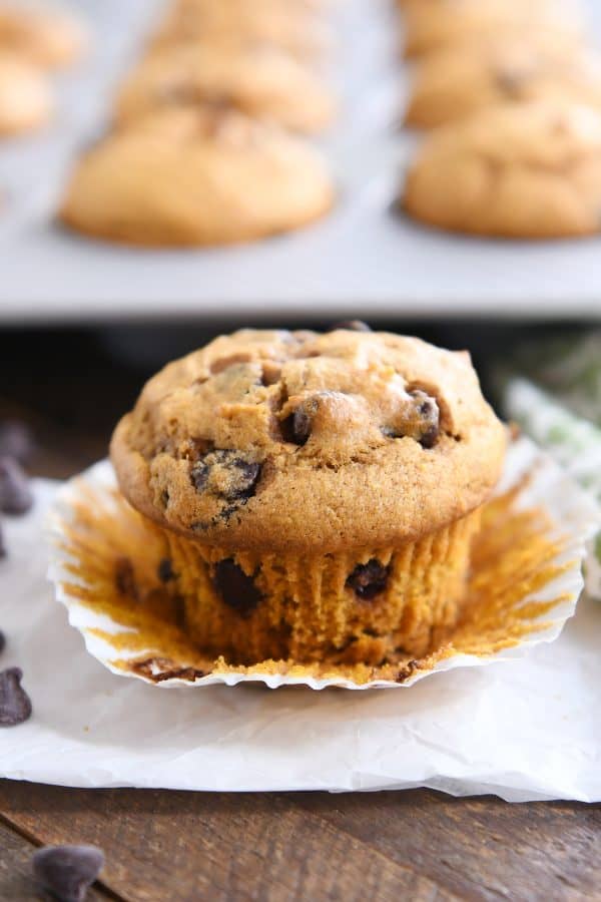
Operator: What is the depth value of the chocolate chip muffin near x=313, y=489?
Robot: Roughly 29.3 cm.
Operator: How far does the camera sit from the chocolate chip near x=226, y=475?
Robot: Roughly 29.6 cm.
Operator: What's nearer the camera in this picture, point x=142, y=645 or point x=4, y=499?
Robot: Point x=142, y=645.
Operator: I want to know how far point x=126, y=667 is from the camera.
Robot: Roughly 30.0 cm.
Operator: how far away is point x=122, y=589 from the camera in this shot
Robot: Roughly 33.0 cm.
